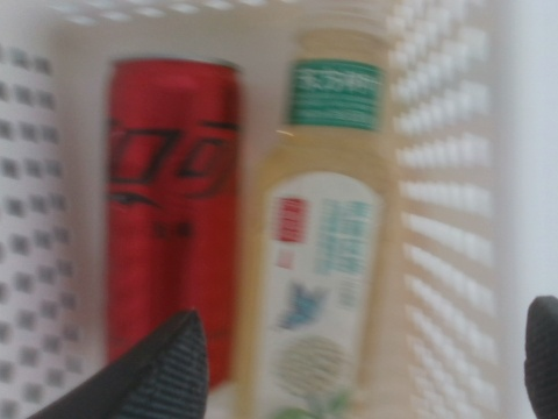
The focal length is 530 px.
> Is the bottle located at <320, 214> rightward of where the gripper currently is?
nope
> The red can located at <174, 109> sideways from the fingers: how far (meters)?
Estimate: 0.073 meters to the left.
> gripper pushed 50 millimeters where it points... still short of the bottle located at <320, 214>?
yep
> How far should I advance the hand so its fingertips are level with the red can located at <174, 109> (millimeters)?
Close to 108 millimeters.
